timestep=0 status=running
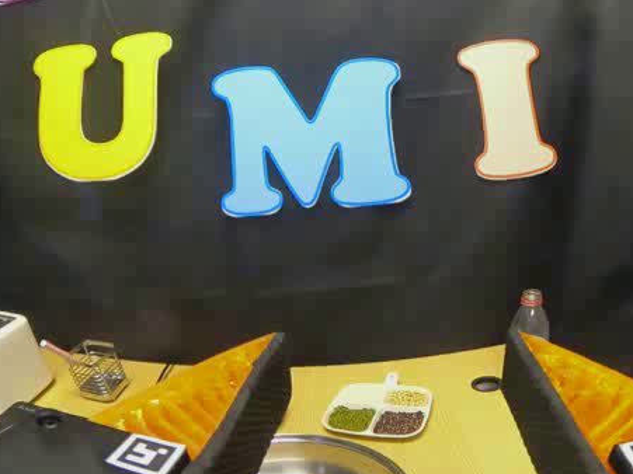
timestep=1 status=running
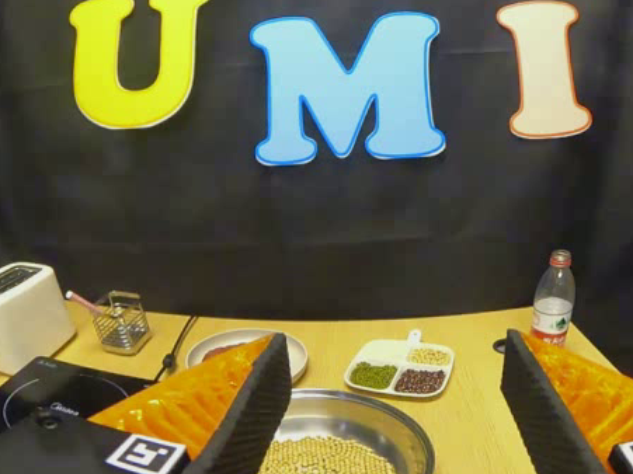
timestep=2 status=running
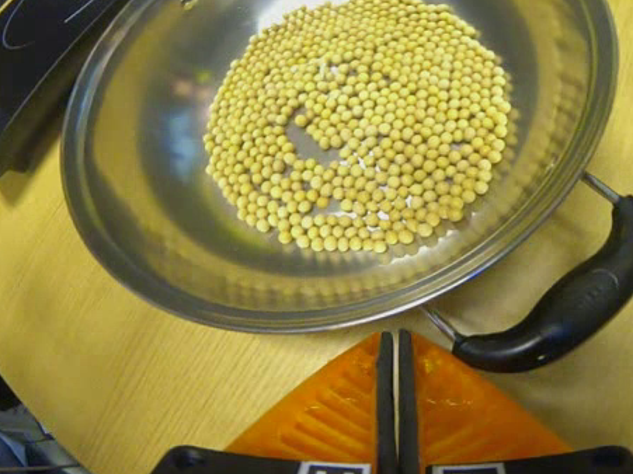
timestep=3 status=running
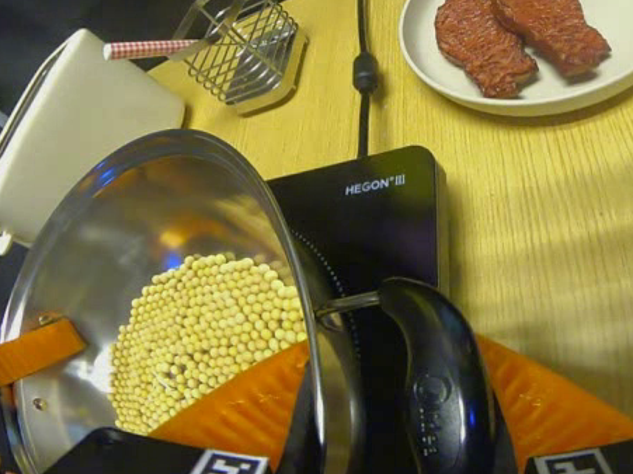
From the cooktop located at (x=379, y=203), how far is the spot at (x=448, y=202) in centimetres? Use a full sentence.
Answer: The estimated distance from the spot at (x=448, y=202) to the cooktop located at (x=379, y=203) is 5.5 centimeters.
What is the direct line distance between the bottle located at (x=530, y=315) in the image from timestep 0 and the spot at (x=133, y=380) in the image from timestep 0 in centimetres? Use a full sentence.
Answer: The distance of the bottle located at (x=530, y=315) in the image from timestep 0 from the spot at (x=133, y=380) in the image from timestep 0 is about 71.9 centimeters.
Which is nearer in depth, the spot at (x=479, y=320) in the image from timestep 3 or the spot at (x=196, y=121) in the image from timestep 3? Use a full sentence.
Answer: For the spot at (x=479, y=320) in the image from timestep 3 versus the spot at (x=196, y=121) in the image from timestep 3, closer to the camera is the spot at (x=479, y=320) in the image from timestep 3.
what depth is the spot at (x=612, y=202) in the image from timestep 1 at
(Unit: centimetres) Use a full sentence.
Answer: From where the picture was taken, the spot at (x=612, y=202) in the image from timestep 1 is about 74.0 centimeters away.
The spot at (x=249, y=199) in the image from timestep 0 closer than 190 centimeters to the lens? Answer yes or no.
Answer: yes
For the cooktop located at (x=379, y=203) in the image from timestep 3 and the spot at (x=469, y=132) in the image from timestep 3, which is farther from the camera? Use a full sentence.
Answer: From the camera's viewpoint, the farther of the cooktop located at (x=379, y=203) in the image from timestep 3 and the spot at (x=469, y=132) in the image from timestep 3 is the spot at (x=469, y=132) in the image from timestep 3.
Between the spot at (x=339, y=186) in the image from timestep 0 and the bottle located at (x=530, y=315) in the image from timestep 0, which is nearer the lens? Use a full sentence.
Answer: Checking the bottle located at (x=530, y=315) in the image from timestep 0 against the spot at (x=339, y=186) in the image from timestep 0, the one with less depth is the bottle located at (x=530, y=315) in the image from timestep 0.
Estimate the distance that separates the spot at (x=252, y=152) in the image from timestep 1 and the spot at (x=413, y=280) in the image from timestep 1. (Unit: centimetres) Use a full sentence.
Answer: The Euclidean distance from the spot at (x=252, y=152) in the image from timestep 1 to the spot at (x=413, y=280) in the image from timestep 1 measures 40.8 centimeters.
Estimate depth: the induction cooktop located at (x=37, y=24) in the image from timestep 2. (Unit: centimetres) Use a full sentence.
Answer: From the lens, the induction cooktop located at (x=37, y=24) in the image from timestep 2 is about 32.8 centimeters away.
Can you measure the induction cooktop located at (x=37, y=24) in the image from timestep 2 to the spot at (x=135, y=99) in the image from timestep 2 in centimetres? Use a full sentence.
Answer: In the real scene, the induction cooktop located at (x=37, y=24) in the image from timestep 2 and the spot at (x=135, y=99) in the image from timestep 2 are separated by 23.3 centimeters, point to point.
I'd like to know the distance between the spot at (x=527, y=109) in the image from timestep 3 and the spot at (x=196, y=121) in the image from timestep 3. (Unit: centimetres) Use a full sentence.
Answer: A straight line from the spot at (x=527, y=109) in the image from timestep 3 to the spot at (x=196, y=121) in the image from timestep 3 would be 33.6 centimeters long.
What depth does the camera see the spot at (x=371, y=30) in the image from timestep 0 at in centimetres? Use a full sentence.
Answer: Measured from the camera, the spot at (x=371, y=30) in the image from timestep 0 is 73.2 centimeters away.
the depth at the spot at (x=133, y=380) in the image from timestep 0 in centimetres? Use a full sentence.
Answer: Measured from the camera, the spot at (x=133, y=380) in the image from timestep 0 is 79.4 centimeters away.
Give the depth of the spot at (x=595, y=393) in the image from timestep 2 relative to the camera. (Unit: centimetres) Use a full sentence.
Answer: The spot at (x=595, y=393) in the image from timestep 2 appears at a camera distance of 15.6 centimeters.
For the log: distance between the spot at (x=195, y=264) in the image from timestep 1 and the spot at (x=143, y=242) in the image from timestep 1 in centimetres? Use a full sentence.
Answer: The vector from the spot at (x=195, y=264) in the image from timestep 1 to the spot at (x=143, y=242) in the image from timestep 1 has a length of 12.2 centimeters.
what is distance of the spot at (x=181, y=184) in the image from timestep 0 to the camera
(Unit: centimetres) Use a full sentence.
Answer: The image puts the spot at (x=181, y=184) in the image from timestep 0 at a depth of 80.9 centimeters.
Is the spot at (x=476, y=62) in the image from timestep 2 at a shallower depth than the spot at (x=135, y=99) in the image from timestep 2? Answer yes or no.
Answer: yes
